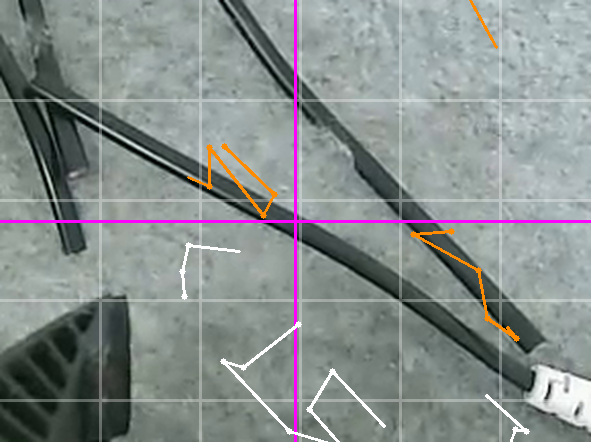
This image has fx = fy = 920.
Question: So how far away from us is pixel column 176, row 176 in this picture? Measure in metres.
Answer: I'd say 0.204 meters.

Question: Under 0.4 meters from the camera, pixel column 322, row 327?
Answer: yep

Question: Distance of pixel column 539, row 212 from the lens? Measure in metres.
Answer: Looks like 0.228 meters.

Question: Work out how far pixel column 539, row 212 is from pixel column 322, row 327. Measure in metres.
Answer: It's about 0.065 meters.

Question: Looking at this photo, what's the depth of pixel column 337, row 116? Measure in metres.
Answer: Around 0.224 meters.

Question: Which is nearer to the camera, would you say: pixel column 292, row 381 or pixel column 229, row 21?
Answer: Pixel column 292, row 381 is in front.

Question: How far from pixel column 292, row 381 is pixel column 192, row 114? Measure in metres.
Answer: About 0.066 meters, straight-line.

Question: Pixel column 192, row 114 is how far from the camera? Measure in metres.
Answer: 0.213 meters, roughly.

